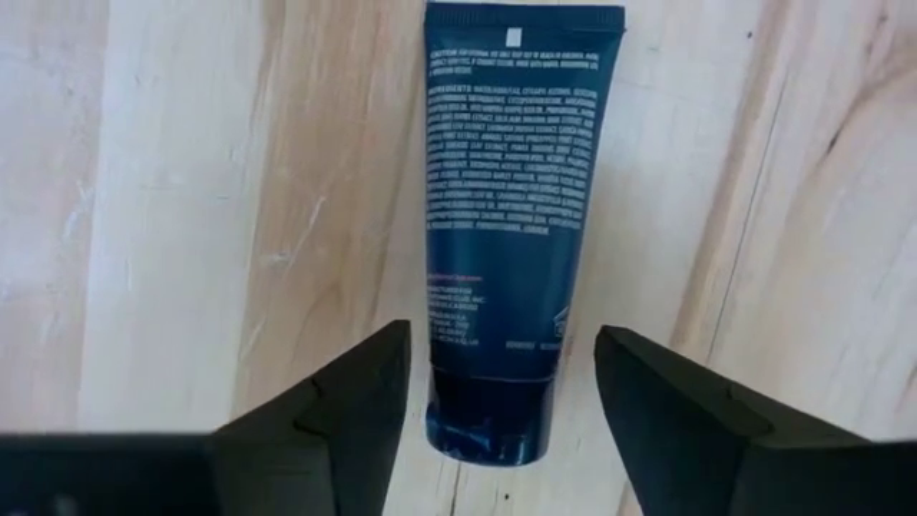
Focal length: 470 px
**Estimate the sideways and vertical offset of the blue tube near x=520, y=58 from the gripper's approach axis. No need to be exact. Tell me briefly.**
You'd move 2mm to the right and 61mm up.

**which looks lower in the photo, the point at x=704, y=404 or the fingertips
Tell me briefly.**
The point at x=704, y=404 is lower in the photo.

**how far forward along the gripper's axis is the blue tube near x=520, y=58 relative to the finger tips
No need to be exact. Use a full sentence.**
The forward offset of the blue tube near x=520, y=58 from the gripper's fingertips along the gripper's pointing direction is 10mm.

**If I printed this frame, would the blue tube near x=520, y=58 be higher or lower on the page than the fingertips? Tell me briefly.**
In the frame, the blue tube near x=520, y=58 appears higher than the fingertips.

